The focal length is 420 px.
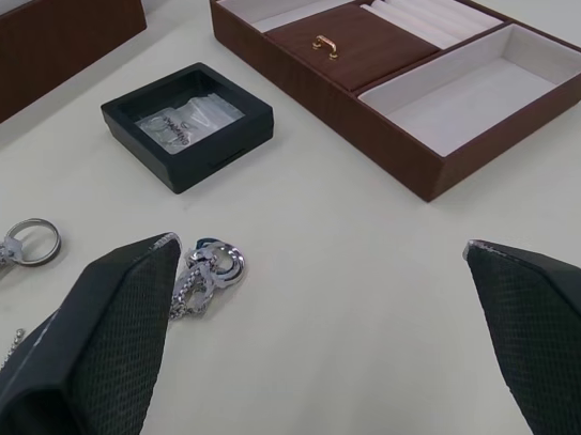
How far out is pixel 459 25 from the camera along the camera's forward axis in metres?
0.281

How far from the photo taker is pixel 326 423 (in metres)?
0.142

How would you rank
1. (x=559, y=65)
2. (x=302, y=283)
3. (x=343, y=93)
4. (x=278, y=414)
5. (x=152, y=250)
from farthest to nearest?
(x=559, y=65)
(x=343, y=93)
(x=302, y=283)
(x=278, y=414)
(x=152, y=250)

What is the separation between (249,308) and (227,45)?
0.697 feet

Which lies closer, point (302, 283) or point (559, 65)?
point (302, 283)

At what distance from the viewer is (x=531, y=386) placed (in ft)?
0.251

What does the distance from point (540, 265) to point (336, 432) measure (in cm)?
9.5

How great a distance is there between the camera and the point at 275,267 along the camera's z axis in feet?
0.602

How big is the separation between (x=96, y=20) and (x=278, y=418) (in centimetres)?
27.8

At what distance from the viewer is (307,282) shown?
0.585ft

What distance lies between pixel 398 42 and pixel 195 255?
185mm

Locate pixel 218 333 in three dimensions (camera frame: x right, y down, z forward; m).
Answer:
(-0.028, 0.046, 0.163)

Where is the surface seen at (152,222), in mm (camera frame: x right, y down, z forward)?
(-67, 3, 201)

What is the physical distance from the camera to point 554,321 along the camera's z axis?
0.070 meters

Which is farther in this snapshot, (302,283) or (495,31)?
(495,31)

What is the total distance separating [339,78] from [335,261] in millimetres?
106

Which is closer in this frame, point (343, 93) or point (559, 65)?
point (343, 93)

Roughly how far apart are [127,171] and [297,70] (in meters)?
0.113

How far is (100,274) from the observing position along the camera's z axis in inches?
2.86

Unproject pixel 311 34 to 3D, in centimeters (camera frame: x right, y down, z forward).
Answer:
(1.3, -11.5, 26.2)

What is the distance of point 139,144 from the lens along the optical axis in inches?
8.49

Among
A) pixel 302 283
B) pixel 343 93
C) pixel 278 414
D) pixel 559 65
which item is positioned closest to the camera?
pixel 278 414

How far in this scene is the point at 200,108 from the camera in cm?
25.0
